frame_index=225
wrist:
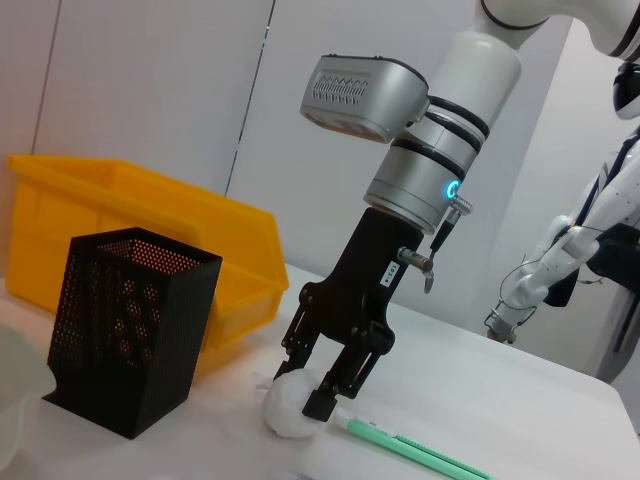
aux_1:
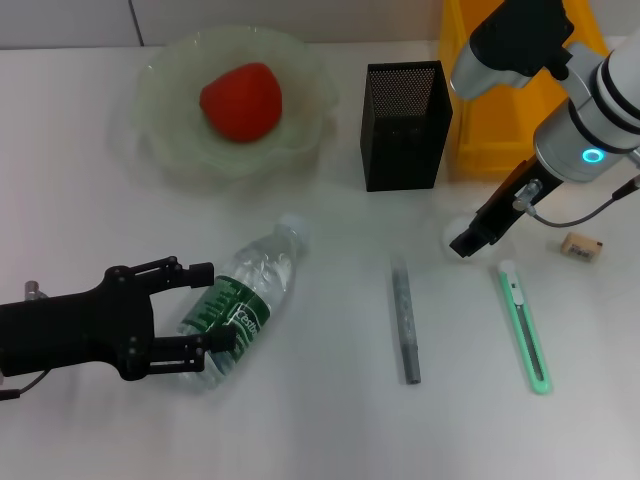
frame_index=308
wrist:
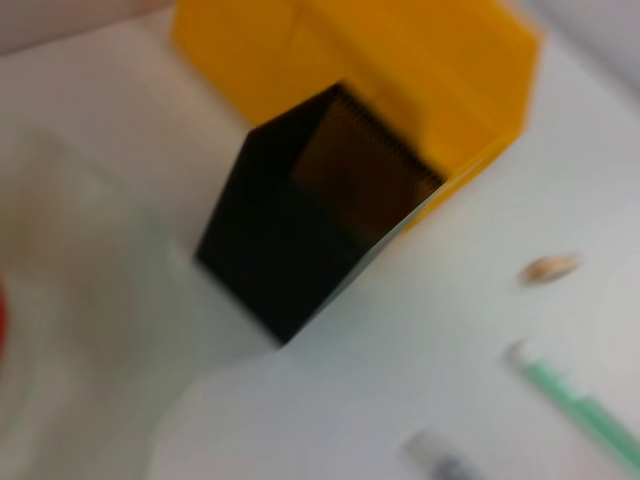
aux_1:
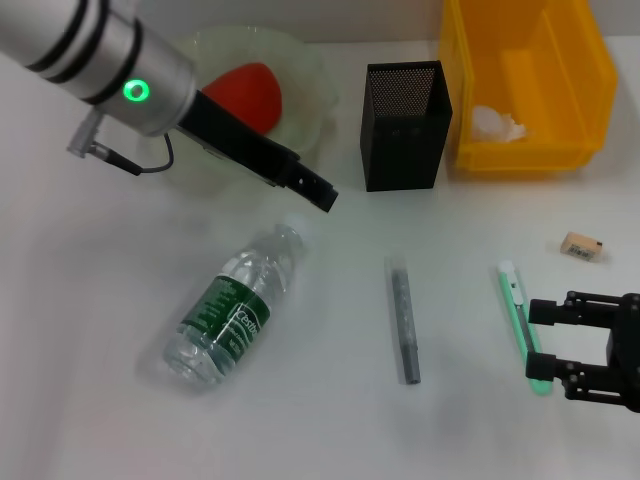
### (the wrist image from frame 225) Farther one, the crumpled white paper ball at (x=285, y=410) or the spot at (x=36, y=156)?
The spot at (x=36, y=156).

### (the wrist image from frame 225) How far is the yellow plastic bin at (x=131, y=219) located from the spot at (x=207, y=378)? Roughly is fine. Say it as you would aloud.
One hundred thirty-nine millimetres.

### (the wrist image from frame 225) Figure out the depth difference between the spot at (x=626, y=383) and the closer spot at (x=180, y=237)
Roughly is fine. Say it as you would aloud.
One thousand four hundred seventy-five millimetres.

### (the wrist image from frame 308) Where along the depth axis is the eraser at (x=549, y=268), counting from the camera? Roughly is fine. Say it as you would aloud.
Four hundred seventeen millimetres.

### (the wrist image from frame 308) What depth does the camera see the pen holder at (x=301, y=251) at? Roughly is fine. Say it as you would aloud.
Two hundred eighty-one millimetres.

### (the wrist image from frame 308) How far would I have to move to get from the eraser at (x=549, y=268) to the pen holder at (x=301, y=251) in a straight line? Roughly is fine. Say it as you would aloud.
Two hundred fifteen millimetres.

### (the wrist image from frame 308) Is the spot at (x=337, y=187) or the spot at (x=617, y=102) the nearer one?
The spot at (x=337, y=187).

